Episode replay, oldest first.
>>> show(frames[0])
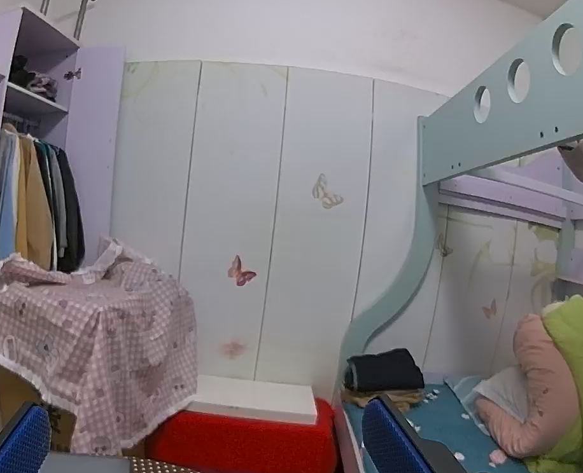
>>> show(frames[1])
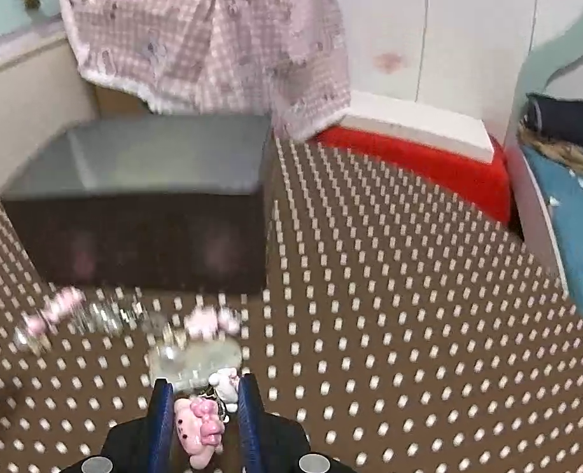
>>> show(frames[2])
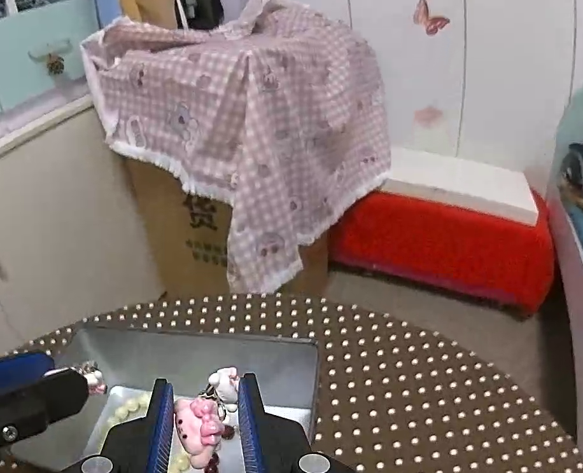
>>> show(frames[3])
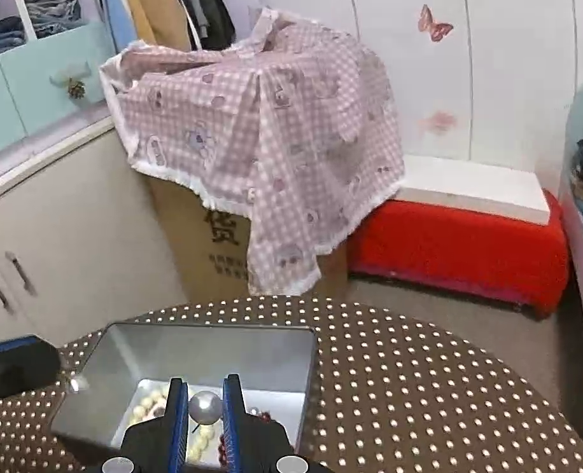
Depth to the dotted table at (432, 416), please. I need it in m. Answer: 0.23m.
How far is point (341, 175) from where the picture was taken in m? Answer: 1.06m.
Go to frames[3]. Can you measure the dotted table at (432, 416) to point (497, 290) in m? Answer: 1.15m.
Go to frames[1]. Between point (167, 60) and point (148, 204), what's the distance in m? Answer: 0.74m.
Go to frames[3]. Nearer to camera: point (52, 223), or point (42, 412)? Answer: Point (42, 412).
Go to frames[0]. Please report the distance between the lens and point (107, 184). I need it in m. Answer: 1.65m.
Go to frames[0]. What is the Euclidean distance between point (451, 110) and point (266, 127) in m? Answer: 0.82m.
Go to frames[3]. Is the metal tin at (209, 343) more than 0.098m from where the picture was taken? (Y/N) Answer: Y.
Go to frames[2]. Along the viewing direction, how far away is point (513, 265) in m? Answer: 1.12m.
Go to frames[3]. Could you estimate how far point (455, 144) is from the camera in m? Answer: 1.37m.
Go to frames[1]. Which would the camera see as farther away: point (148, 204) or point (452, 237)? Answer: Point (452, 237).
